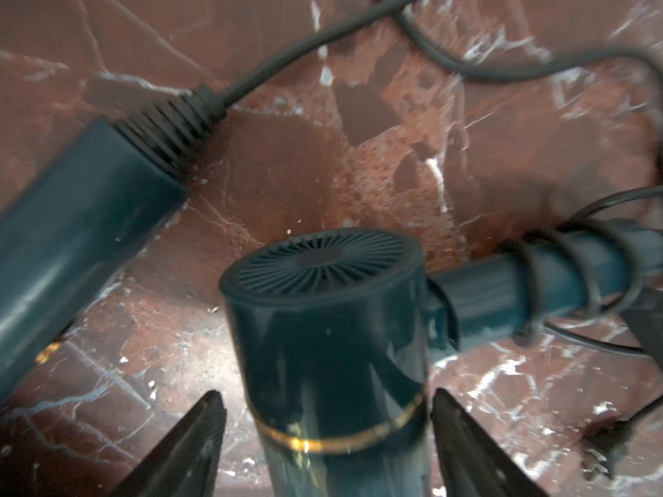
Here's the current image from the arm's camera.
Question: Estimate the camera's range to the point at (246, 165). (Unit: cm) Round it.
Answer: 11

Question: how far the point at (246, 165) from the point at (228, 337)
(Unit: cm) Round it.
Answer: 7

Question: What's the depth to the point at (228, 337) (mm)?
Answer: 128

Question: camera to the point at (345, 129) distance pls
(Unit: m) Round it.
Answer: 0.12

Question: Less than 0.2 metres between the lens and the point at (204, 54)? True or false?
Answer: True.

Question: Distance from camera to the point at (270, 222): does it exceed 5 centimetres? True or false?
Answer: True.

